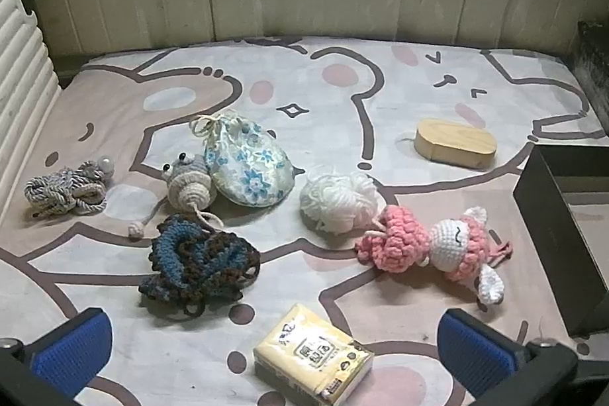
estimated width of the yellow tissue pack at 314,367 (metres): 0.07
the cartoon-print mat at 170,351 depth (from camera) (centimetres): 38
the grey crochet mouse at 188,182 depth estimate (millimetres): 443
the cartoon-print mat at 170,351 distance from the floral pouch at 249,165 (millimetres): 184
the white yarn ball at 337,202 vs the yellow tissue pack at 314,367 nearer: yellow tissue pack
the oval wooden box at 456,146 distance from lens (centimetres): 50
